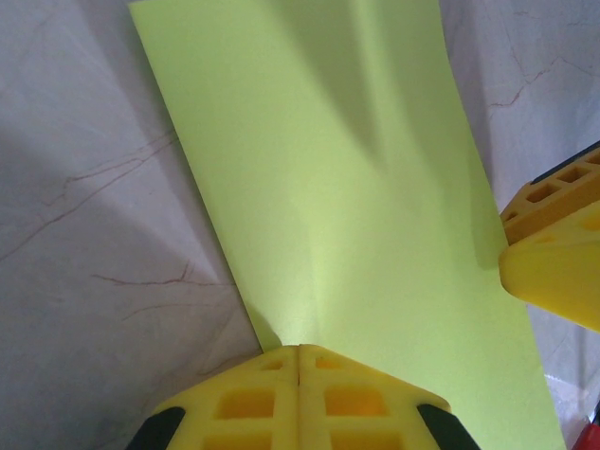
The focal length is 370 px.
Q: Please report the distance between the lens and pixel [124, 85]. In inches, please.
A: Approx. 2.5 inches.
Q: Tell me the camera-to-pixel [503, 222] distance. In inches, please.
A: Approx. 5.4 inches.
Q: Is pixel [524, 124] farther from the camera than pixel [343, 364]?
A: Yep.
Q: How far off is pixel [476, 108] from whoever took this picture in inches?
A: Approx. 5.3 inches.
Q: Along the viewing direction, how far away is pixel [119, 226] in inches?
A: Approx. 2.6 inches.
